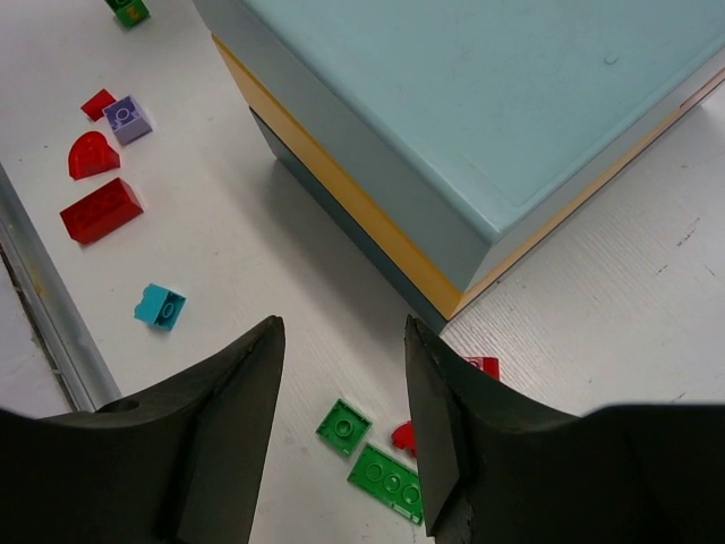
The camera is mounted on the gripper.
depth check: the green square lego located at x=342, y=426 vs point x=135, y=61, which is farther point x=135, y=61
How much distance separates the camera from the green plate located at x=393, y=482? 337 mm
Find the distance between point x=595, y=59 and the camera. 160 mm
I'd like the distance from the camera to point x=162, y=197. 428 mm
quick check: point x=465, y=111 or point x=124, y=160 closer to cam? point x=465, y=111
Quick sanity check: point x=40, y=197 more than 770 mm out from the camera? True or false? false
